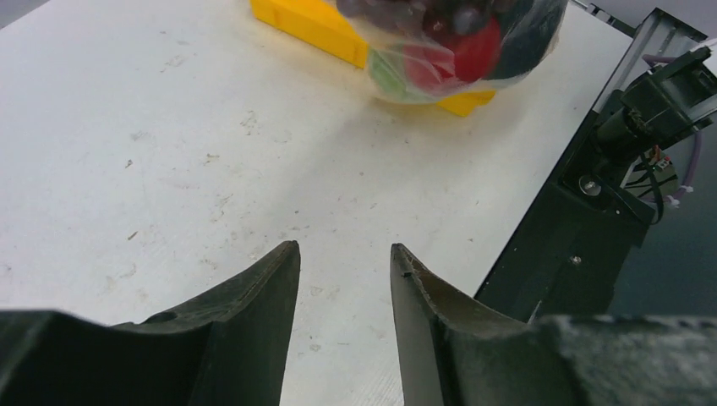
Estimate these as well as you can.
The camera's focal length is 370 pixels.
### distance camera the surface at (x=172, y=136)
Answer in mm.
456

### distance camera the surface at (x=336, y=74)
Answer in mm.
513

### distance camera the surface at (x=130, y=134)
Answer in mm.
452

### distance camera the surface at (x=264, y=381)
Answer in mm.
99

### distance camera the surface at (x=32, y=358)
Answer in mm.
33

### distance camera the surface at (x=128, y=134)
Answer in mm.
452

